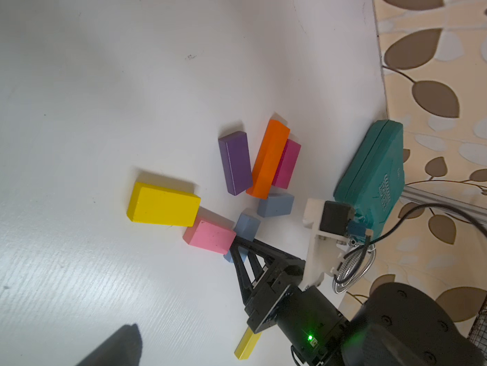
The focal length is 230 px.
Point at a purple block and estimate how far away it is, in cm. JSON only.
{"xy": [233, 145], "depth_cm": 24.0}
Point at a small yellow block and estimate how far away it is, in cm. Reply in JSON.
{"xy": [157, 205], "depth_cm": 20.3}
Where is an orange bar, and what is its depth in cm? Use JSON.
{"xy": [277, 133], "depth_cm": 27.8}
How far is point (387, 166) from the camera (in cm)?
46.6
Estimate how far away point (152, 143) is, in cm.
19.7
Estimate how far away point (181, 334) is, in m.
0.297
